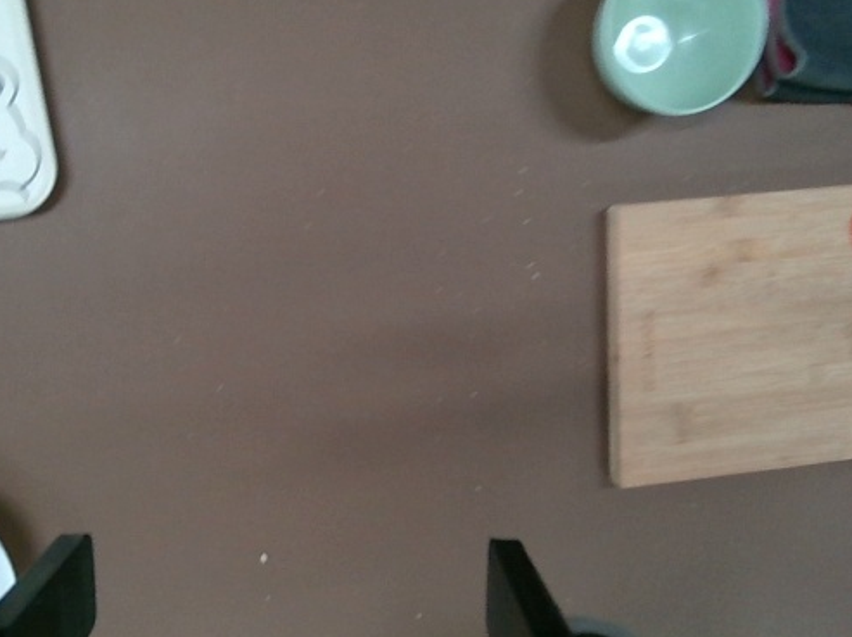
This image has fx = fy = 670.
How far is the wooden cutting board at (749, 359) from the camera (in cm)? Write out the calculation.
Actual size ≈ 23.5 cm
Opposite edges: (742, 196), (754, 470)
Size in pixels = sqrt((754 - 742)^2 + (470 - 196)^2) = 274 px
Distance = focal length * actual size / size in pixels = 670 * 23.5 / 274 = 57.5 cm
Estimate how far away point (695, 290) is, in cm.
53.9
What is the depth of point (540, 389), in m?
0.56
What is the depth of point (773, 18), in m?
0.51
